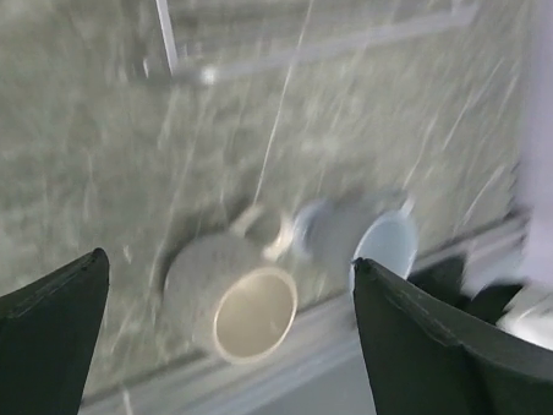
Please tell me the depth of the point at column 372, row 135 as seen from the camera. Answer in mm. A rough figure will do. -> 523 millimetres from the camera.
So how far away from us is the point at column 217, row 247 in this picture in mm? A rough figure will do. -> 368 millimetres.
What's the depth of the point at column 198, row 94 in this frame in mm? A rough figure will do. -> That's 381 millimetres.
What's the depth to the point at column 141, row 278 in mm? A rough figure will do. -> It's about 390 millimetres away.
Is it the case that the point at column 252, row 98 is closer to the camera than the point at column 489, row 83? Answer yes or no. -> yes
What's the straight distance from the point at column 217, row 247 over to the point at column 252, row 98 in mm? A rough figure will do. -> ~136 millimetres
